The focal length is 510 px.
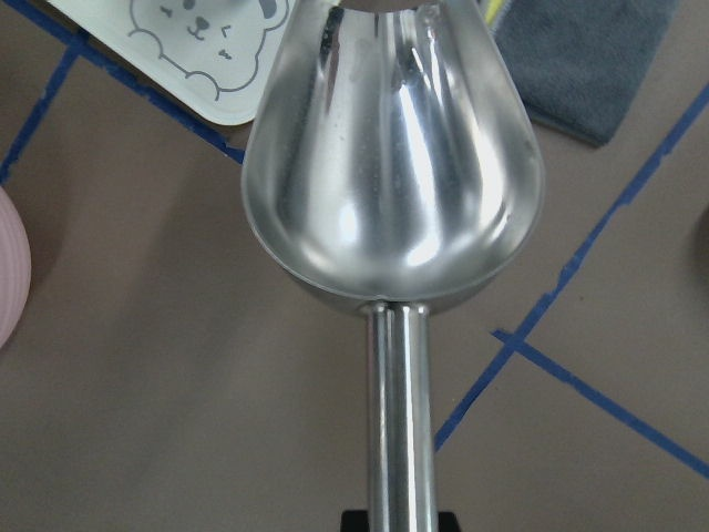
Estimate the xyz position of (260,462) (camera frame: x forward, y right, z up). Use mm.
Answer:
(417, -77, -161)

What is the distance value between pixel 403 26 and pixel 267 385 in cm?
31.7

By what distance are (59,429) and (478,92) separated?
0.424 meters

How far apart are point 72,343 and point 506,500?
371mm

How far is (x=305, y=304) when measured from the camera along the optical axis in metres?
0.397

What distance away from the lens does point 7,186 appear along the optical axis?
0.386 m

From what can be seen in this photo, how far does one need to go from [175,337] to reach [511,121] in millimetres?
326

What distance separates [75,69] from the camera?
0.373 meters

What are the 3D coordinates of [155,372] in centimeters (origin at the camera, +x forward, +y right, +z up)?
(40.6, -15.9, -8.6)

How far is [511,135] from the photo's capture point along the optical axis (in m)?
0.153

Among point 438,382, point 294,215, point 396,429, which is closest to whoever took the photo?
point 396,429

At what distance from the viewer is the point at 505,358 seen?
401mm

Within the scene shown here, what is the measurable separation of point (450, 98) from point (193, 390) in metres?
0.338

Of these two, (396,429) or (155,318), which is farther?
(155,318)

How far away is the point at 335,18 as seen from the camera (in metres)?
0.156

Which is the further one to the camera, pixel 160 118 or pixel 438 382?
pixel 438 382

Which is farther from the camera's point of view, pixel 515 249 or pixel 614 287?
pixel 614 287

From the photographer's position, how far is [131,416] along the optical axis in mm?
412

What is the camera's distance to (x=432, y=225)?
143mm

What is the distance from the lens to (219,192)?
384mm

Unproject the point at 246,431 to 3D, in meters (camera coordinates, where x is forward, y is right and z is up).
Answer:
(0.413, -0.088, -0.135)

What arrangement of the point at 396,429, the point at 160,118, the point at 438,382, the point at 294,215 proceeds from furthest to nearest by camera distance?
the point at 438,382
the point at 160,118
the point at 294,215
the point at 396,429

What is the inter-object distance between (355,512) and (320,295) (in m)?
0.058
